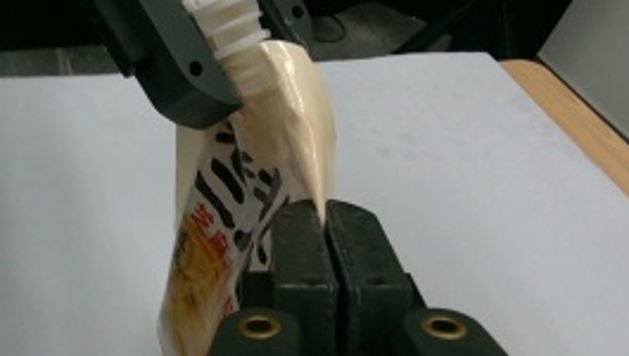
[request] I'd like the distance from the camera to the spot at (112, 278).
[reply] 28.6 centimeters
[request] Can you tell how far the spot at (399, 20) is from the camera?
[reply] 181.0 centimeters
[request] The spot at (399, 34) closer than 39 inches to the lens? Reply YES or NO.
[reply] NO
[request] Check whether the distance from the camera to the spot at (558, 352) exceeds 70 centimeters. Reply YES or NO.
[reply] NO
